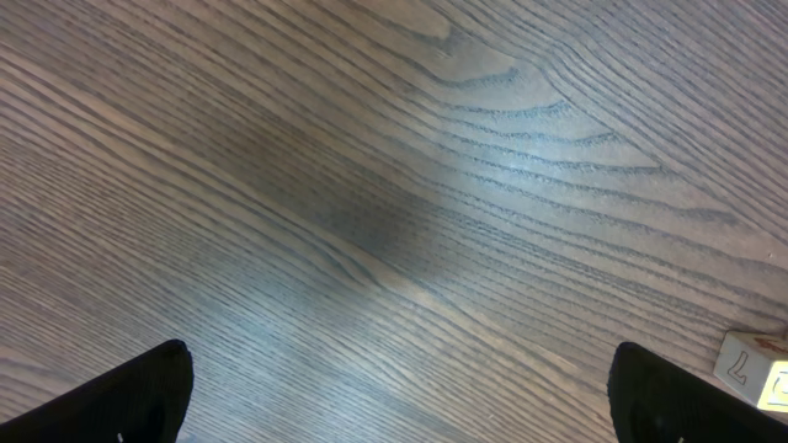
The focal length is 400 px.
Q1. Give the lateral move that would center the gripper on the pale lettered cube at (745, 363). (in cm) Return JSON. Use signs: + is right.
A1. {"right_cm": 19.2}

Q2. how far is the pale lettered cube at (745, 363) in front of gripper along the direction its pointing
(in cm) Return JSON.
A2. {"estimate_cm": 9.0}

